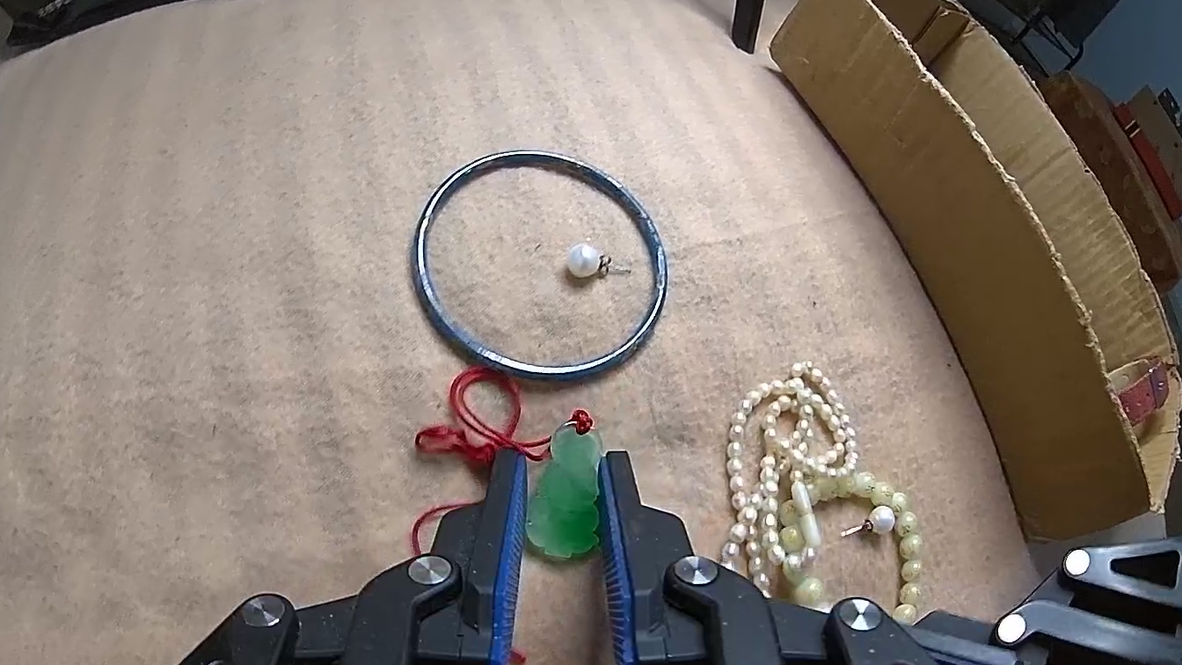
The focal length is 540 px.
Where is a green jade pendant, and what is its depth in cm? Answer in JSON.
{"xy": [562, 514], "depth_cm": 11.6}
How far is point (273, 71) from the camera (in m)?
0.154
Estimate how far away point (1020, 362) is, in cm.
14.0
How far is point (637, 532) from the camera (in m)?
0.089
